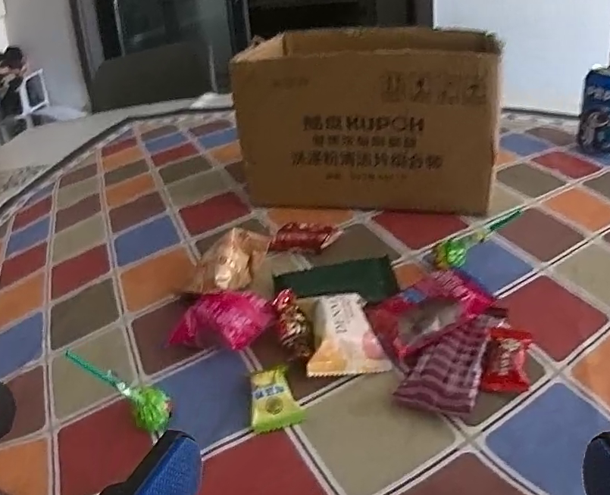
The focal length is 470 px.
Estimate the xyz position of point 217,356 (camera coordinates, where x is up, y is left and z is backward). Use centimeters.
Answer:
(-7.1, 6.0, -30.3)

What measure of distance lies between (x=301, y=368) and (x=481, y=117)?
0.236m

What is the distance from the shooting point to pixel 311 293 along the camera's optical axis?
0.324 metres

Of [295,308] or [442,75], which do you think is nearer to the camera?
[295,308]

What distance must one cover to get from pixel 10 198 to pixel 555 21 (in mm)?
1521

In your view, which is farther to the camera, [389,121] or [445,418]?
[389,121]

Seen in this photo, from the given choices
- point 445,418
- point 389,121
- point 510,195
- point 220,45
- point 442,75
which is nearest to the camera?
point 445,418

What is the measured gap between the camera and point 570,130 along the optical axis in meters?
0.574

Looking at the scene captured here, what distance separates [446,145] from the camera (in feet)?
1.203

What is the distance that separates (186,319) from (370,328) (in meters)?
0.120

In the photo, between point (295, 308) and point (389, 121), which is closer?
point (295, 308)

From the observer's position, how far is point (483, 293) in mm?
276

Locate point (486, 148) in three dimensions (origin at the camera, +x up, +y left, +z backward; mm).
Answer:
(84, -145, -357)

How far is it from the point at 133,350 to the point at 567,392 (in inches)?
11.46

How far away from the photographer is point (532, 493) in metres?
0.181

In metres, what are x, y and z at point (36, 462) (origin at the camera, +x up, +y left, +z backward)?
(-0.128, 0.180, -0.242)

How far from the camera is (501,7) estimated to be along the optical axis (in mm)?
1262

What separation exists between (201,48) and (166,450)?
109.1 cm

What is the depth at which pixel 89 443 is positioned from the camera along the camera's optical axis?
25.3 centimetres

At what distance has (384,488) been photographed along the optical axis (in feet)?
0.668

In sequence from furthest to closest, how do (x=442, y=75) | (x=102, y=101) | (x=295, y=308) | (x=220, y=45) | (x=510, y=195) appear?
(x=220, y=45), (x=102, y=101), (x=510, y=195), (x=442, y=75), (x=295, y=308)

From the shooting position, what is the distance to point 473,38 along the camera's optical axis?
430 millimetres

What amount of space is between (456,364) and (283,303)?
119mm
